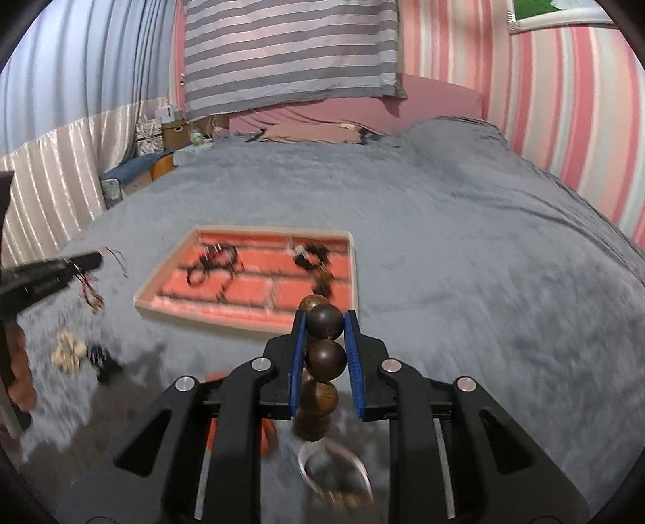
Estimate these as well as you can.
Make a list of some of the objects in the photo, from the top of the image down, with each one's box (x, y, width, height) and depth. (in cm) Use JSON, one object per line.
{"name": "cardboard box", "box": [162, 121, 29, 30], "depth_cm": 179.3}
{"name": "brown pillow", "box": [259, 123, 101, 20], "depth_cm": 152.1}
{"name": "orange wooden tray", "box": [134, 226, 224, 107], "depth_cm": 38.2}
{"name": "black scrunchie", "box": [293, 244, 36, 27], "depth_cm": 45.8}

